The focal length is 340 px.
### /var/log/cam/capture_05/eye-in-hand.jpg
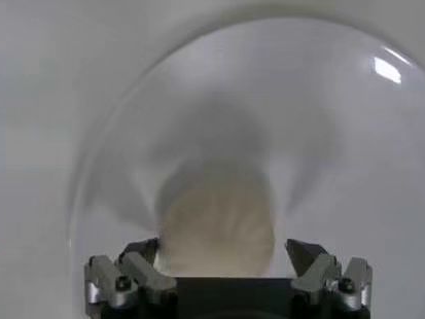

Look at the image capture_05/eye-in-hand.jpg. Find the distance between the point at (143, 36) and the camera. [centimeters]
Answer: 24.8
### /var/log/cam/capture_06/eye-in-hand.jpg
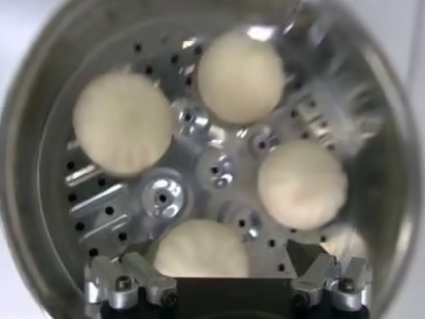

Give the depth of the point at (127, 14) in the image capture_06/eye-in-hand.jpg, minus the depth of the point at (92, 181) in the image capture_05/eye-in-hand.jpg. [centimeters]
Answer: 4.2
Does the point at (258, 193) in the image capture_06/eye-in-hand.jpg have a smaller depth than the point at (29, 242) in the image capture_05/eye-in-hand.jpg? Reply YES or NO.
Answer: NO
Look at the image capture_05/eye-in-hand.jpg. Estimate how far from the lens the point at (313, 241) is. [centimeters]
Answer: 26.2
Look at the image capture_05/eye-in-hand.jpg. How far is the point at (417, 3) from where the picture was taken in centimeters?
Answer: 28.4
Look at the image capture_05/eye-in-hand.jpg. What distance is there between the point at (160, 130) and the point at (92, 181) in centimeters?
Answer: 5.8
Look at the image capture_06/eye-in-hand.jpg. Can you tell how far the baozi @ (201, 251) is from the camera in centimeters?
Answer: 24.2
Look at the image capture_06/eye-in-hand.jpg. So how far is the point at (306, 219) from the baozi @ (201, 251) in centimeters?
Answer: 9.0
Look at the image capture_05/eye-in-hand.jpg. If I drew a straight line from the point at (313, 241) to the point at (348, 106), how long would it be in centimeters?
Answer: 10.8
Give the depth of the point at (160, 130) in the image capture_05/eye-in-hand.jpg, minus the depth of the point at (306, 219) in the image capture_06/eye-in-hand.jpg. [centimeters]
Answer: -3.6
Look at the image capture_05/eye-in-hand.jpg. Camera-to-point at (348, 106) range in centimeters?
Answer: 26.3
